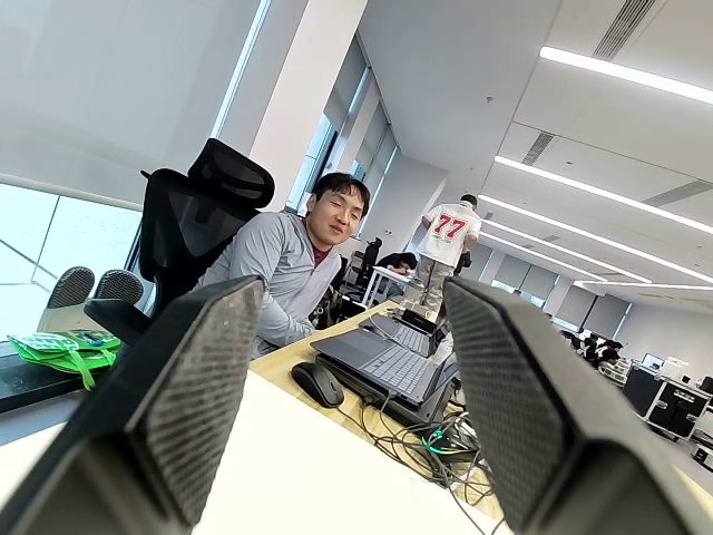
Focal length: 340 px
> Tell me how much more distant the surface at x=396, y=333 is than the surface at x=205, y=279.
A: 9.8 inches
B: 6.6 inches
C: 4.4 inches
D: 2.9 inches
B
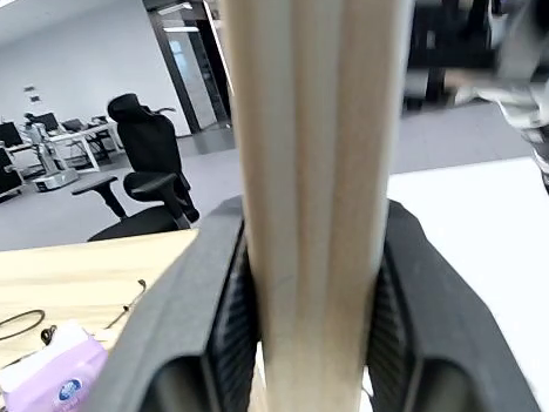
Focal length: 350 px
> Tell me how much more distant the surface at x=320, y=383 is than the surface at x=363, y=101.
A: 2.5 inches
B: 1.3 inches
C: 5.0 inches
B
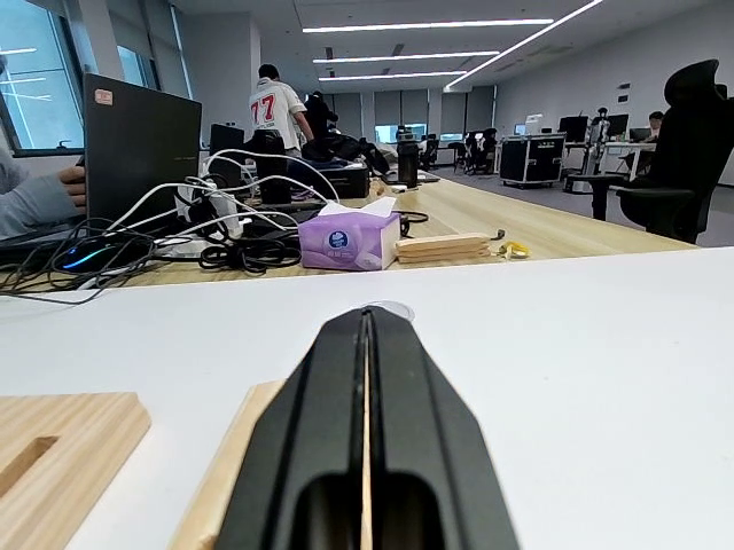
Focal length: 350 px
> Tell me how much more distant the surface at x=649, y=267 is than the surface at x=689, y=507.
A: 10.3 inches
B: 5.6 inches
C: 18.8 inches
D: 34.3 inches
A
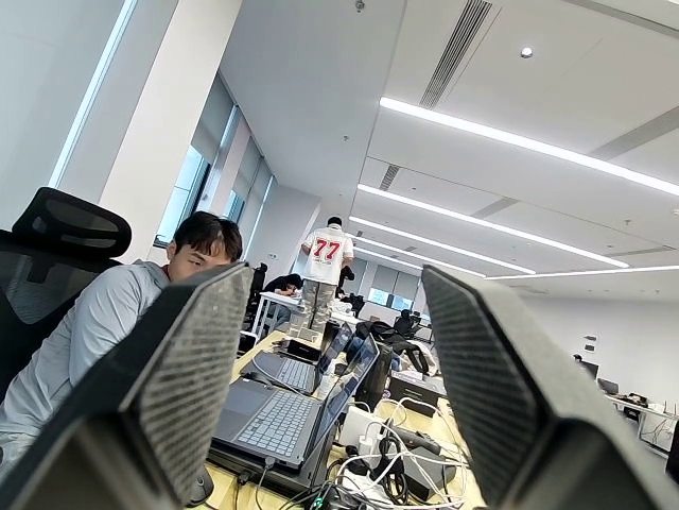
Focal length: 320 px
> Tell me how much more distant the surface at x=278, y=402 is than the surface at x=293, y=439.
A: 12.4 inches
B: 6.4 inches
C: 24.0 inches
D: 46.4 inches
B
